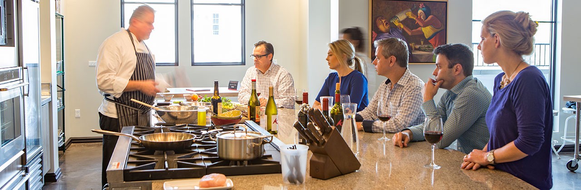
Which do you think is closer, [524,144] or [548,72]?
[524,144]

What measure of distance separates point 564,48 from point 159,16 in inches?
237

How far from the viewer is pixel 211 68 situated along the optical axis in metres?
7.59

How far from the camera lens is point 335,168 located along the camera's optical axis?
155 centimetres

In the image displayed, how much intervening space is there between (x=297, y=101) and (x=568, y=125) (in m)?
4.85

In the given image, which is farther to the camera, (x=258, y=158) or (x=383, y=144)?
(x=383, y=144)

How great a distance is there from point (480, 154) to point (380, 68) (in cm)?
119

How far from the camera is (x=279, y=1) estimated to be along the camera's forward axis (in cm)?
768

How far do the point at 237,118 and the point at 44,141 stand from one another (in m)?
2.40

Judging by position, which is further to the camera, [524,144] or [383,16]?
[383,16]

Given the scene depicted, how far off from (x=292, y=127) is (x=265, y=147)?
0.80 metres

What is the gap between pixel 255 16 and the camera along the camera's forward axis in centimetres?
768

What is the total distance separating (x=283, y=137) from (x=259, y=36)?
5531 millimetres

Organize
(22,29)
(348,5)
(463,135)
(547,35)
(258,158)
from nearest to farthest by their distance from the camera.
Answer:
(258,158) < (463,135) < (22,29) < (348,5) < (547,35)

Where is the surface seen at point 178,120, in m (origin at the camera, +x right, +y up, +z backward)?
(-0.62, -0.14, -2.60)

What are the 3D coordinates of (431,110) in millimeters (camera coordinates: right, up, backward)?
(670, -72, -2211)

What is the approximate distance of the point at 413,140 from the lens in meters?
2.23

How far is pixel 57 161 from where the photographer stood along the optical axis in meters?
4.66

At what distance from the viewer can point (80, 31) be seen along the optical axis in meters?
6.99

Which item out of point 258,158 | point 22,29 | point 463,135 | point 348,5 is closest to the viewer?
point 258,158

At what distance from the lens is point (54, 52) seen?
4.61 meters

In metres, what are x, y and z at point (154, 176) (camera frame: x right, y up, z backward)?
(-0.44, -0.26, -1.51)

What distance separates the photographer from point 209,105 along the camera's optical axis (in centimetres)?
324
